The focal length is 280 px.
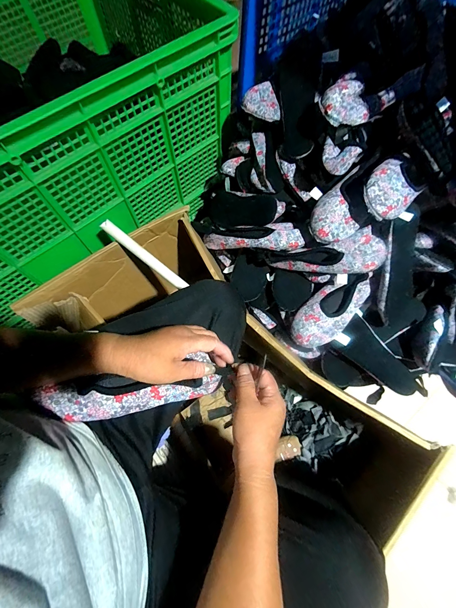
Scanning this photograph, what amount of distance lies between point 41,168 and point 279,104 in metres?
0.523

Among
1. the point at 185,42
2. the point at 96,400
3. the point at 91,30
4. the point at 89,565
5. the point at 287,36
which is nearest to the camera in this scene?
the point at 89,565

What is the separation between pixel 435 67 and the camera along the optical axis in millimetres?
669

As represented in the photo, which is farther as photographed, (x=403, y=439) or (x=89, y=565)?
(x=403, y=439)

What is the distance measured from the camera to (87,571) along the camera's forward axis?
26.4cm

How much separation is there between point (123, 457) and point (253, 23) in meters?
0.880

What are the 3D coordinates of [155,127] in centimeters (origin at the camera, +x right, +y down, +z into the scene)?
(-15.7, -38.5, 61.0)

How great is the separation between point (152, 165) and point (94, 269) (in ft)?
0.937

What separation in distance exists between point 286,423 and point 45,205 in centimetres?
74.4

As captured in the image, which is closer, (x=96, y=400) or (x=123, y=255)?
(x=96, y=400)

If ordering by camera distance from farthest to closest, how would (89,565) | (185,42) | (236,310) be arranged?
(185,42)
(236,310)
(89,565)

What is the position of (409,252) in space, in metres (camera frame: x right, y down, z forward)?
(0.401, -0.114, 0.620)

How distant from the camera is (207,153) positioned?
0.781 m

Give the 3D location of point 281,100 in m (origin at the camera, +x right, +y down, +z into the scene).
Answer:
(0.123, -0.466, 0.643)

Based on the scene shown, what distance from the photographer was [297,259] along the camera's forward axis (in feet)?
2.125

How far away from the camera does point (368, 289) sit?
0.639 metres

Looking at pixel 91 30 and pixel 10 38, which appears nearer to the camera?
pixel 10 38

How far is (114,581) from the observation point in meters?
0.272

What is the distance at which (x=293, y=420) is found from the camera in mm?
725

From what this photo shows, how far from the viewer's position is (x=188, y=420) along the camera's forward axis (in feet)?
2.476

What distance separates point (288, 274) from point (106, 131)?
1.599ft

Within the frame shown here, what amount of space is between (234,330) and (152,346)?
16.5 cm

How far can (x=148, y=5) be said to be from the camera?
2.383 ft
